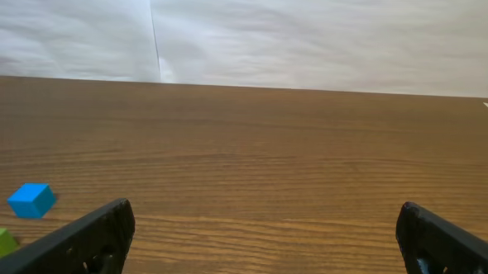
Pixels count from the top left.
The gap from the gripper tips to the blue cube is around 316 millimeters.
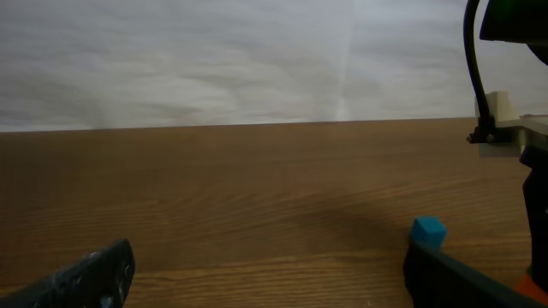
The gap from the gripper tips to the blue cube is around 294 millimeters.
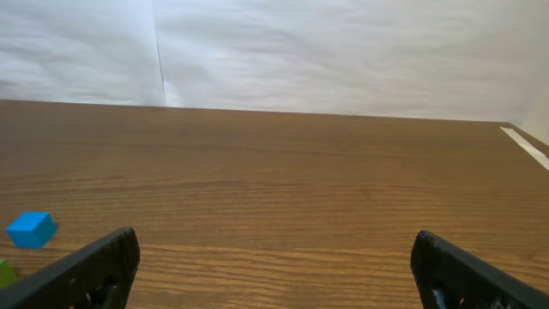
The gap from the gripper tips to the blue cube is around 316 millimeters.
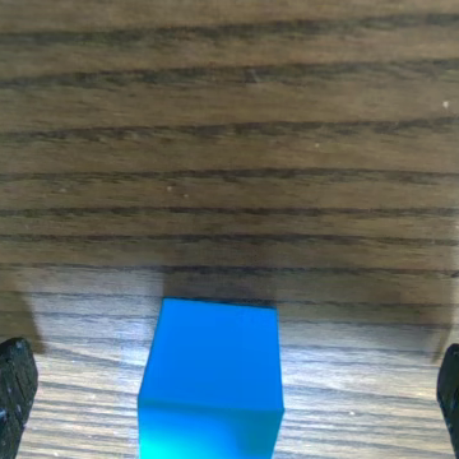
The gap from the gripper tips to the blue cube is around 26 millimeters.
